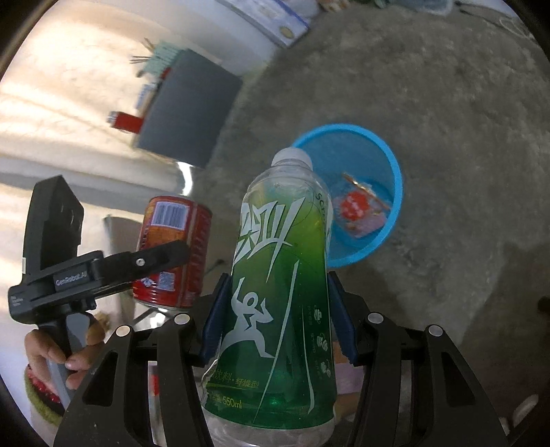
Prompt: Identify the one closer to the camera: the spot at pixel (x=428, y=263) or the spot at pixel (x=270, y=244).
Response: the spot at pixel (x=270, y=244)

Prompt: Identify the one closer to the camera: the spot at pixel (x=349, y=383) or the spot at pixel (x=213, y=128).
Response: the spot at pixel (x=349, y=383)

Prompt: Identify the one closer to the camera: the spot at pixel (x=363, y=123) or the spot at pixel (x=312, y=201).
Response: the spot at pixel (x=312, y=201)

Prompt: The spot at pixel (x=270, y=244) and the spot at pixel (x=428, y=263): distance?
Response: around 0.431 m

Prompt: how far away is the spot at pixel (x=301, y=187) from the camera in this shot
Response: around 0.116 m

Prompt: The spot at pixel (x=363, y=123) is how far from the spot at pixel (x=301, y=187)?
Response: around 0.523 m

